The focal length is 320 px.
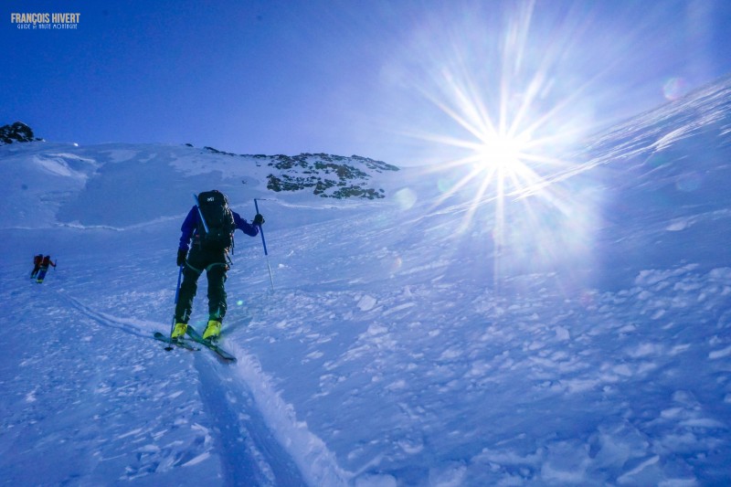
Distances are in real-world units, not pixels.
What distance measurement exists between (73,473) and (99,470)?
19 cm

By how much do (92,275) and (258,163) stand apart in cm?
4116

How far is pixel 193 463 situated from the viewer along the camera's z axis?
231 centimetres

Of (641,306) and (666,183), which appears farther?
(666,183)

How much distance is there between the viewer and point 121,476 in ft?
7.58

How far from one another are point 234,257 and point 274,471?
40.2 feet

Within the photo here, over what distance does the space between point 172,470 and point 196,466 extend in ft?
0.58

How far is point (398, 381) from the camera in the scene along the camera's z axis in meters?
2.71

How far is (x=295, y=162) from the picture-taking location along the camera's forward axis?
186 ft

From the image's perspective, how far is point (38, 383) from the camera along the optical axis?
13.2 ft

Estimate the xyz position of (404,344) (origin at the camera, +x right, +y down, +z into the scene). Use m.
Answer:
(0.39, 1.02, 3.25)

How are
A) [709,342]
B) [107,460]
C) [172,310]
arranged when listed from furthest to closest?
1. [172,310]
2. [107,460]
3. [709,342]

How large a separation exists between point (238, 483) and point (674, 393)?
2.70 m

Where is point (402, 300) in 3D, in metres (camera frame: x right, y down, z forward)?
(0.50, 0.77, 4.37)

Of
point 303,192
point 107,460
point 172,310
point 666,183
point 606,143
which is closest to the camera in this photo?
point 107,460

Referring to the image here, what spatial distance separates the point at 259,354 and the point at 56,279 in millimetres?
15229

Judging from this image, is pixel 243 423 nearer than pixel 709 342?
No

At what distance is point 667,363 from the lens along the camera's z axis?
196 centimetres

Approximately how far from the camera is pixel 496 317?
317cm

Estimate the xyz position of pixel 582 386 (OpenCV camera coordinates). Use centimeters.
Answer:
(139, 92, 207)

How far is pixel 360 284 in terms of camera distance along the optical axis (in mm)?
5609

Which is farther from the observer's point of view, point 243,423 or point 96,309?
point 96,309

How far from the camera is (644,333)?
89.4 inches
